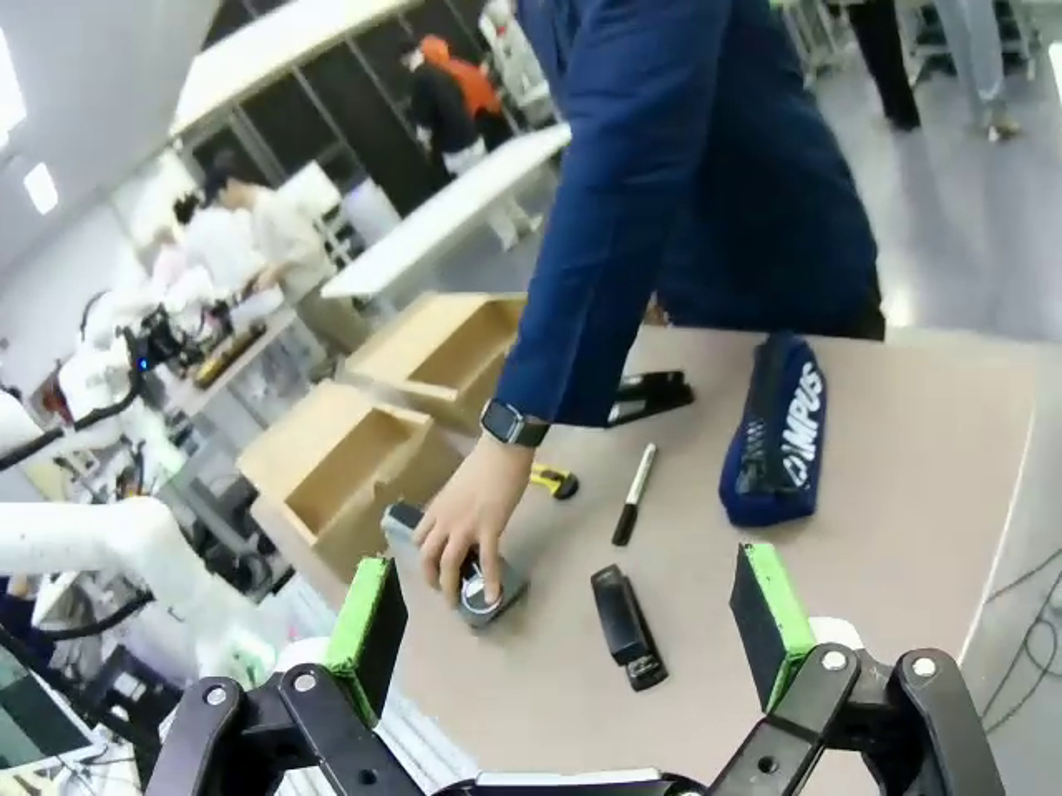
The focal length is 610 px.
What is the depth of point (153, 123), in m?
3.812
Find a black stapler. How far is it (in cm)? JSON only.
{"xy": [661, 390], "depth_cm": 72.0}
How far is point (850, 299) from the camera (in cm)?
73.2
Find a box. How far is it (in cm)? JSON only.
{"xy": [344, 455], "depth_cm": 94.4}
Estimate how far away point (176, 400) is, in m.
2.384
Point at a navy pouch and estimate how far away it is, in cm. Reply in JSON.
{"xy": [772, 468], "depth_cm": 48.9}
